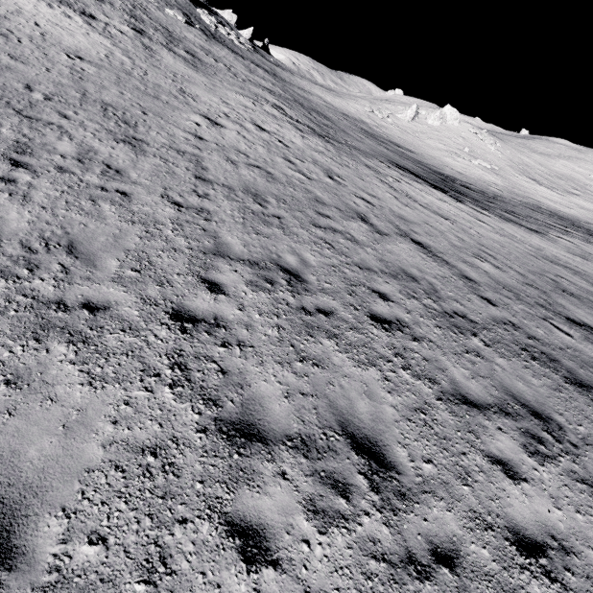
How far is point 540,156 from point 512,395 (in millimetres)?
73071

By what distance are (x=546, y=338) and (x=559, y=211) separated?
1456 inches

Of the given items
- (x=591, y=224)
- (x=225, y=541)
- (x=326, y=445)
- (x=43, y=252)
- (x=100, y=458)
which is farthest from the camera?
(x=591, y=224)

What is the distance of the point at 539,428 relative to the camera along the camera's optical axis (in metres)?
5.75

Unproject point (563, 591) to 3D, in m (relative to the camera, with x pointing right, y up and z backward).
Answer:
(3.21, -3.54, -3.70)

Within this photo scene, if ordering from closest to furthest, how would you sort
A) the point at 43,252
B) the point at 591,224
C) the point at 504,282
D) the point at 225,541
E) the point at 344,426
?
the point at 225,541 < the point at 344,426 < the point at 43,252 < the point at 504,282 < the point at 591,224

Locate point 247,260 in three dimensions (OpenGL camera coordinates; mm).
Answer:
(-1138, 832, -7063)

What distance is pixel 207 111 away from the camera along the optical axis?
1584cm

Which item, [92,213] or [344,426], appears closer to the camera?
[344,426]

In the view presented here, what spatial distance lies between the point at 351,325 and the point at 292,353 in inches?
66.0

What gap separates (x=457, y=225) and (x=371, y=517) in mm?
15044

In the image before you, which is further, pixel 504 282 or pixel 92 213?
pixel 504 282

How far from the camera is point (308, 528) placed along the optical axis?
342 centimetres

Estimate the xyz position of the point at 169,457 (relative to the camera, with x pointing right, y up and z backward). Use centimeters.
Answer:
(-147, -185, -355)

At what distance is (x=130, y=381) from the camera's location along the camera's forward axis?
4.11 m

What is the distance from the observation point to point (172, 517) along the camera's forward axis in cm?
314

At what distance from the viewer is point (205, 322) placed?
17.3 ft

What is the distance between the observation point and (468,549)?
375 cm

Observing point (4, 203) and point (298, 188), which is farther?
point (298, 188)

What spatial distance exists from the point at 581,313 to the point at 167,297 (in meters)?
13.8

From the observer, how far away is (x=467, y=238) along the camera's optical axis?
46.2 feet

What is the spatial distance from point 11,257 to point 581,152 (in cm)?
10059

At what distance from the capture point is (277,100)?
25.4 m
